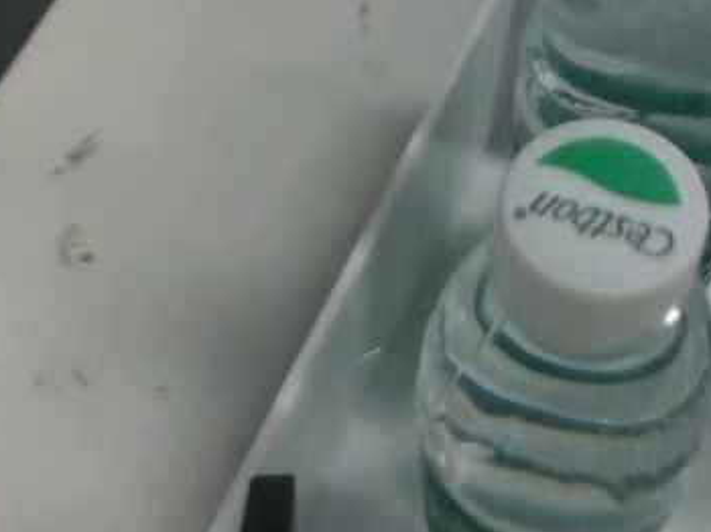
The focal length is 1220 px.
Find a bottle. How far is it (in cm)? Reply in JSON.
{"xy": [569, 344], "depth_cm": 19.4}
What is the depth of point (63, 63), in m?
0.431
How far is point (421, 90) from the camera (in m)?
0.416
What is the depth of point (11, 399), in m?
0.380
